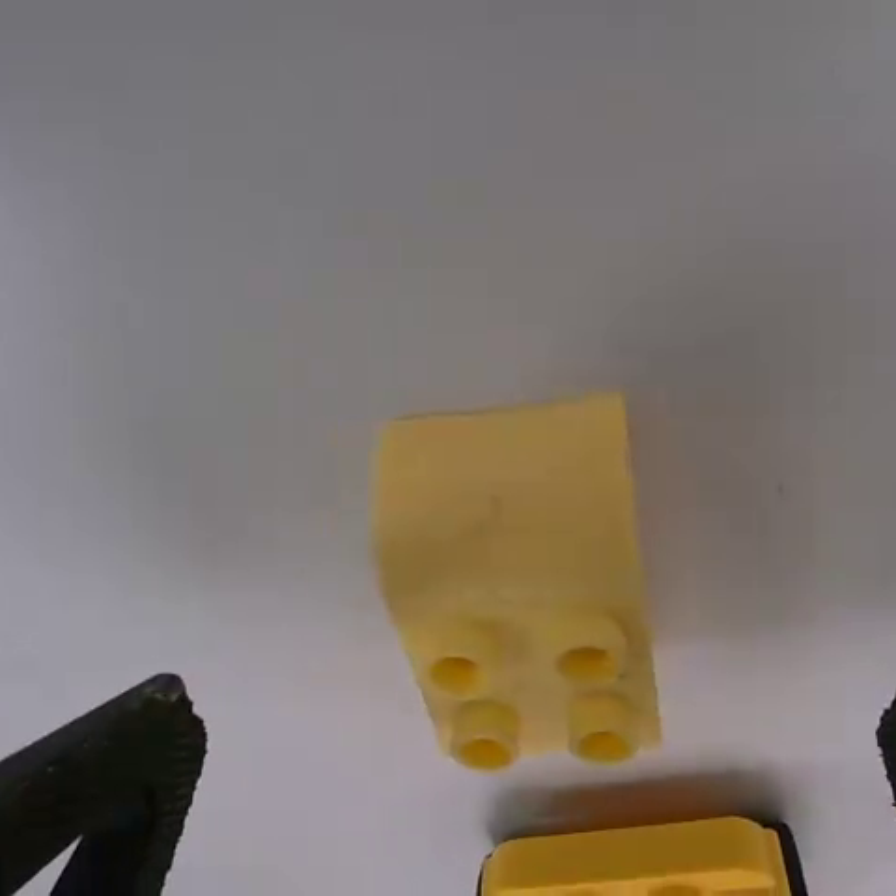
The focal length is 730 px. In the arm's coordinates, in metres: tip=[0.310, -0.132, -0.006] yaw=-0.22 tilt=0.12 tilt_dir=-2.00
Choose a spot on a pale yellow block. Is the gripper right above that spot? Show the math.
Pale yellow block: pixel (508, 531)
Going straight down, the gripper lands at: (537, 697)
Gap right in the picture ≈ -0.003 m
Gap up in the picture ≈ 0.027 m
Picture right, in the arm's axes = (cos(yaw), sin(yaw)) = (cos(-0.22), sin(-0.22)) = (0.976, -0.218)
Picture up, in the arm's axes = (-sin(yaw), cos(yaw)) = (0.218, 0.976)
Move = gap right × picture right + gap up × picture up = -0.003 × (0.976, -0.218) + 0.027 × (0.218, 0.976) = (0.003, 0.027) m
Goal = tip + move = (0.310, -0.132) + (0.003, 0.027) = (0.313, -0.105) m
Distance to move = √(0.003² + 0.027²) = 0.027 m
Lined up (within 0.02 m)? 0.027 ≥ 0.02, so no
